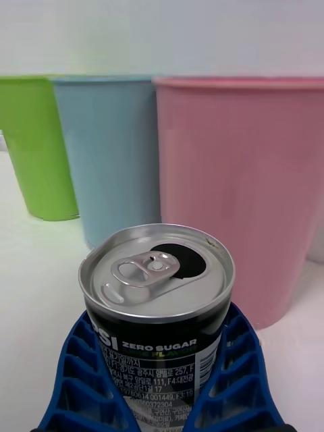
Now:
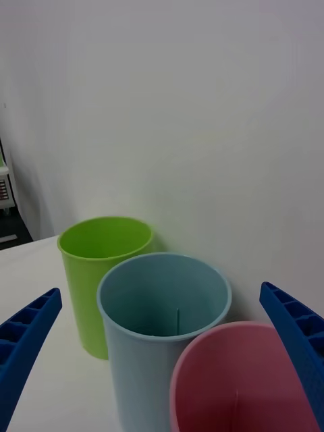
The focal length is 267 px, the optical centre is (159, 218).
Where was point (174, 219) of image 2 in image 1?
[115, 55]
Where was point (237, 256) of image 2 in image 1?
[186, 55]
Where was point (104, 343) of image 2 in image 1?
[58, 199]
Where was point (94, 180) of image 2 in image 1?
[11, 67]
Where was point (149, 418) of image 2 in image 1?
[123, 211]
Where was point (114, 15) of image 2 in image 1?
out of view
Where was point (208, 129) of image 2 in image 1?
out of view
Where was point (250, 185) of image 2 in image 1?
out of view
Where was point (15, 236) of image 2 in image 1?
out of view
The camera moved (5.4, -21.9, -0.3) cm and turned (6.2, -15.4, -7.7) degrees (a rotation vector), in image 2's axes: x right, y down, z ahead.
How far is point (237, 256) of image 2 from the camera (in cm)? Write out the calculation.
Same point in image 1: (186, 55)
Lens distortion: small
With the camera's turn undone = (186, 55) rotated by (-6.2, 15.4, 7.7) degrees = (279, 92)
Shift in y = 92 - 256 = -164 px
Pixels from centre = 92 - 218 = -126 px
Depth = (focal length * move down - pixels from centre * move ahead) / shift = (267 * (-21.9) - (-126) * (-0.3)) / (-164) = (-5847.3 - 37.8) / (-164) = -5885.1 / (-164) = 35.9 cm
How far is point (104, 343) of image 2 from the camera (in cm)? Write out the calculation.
Same point in image 1: (58, 199)
Lens distortion: small
With the camera's turn undone = (58, 199) rotated by (-6.2, 15.4, 7.7) degrees = (136, 220)
Shift in y = 220 - 343 = -123 px
Pixels from centre = 220 - 218 = 2 px
Depth = (focal length * move down - pixels from centre * move ahead) / shift = (267 * (-21.9) - 2 * (-0.3)) / (-123) = (-5847.3 - (-0.6)) / (-123) = -5846.7 / (-123) = 47.5 cm
